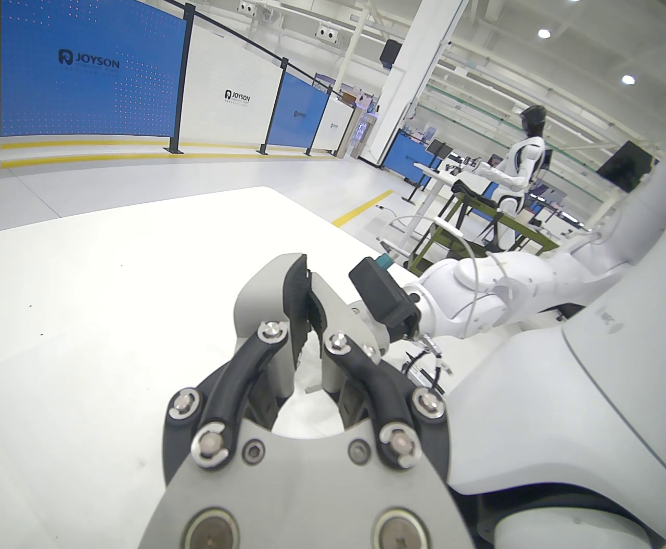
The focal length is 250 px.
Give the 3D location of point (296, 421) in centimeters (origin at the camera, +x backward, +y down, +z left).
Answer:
(-28.9, 16.9, 2.1)

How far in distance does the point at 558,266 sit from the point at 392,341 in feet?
0.792

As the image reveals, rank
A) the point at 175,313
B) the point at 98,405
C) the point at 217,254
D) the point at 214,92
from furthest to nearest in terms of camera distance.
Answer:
the point at 214,92 > the point at 217,254 > the point at 175,313 > the point at 98,405

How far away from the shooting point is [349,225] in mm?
2701

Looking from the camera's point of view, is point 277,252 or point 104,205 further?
point 104,205

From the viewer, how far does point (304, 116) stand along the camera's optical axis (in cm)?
399.1

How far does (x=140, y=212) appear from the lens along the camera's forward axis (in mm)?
481

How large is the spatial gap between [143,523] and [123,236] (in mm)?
404

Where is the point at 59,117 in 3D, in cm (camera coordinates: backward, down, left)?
(-147.5, -106.0, 169.2)

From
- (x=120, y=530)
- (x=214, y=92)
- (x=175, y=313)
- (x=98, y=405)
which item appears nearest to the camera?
(x=120, y=530)

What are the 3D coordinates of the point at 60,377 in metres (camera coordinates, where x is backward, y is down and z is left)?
(-0.228, 0.099, 0.252)

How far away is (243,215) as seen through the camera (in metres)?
0.625

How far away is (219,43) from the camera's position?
2.147m

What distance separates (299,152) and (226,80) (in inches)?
84.03

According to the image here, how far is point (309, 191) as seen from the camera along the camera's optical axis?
9.911 feet

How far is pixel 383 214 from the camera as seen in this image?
3590 mm

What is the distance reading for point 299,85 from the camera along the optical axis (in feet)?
11.361

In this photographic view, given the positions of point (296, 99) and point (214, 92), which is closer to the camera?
point (214, 92)

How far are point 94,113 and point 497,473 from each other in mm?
2634

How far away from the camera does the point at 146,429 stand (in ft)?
0.748

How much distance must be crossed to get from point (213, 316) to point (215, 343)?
0.046 metres

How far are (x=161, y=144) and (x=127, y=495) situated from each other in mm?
2833
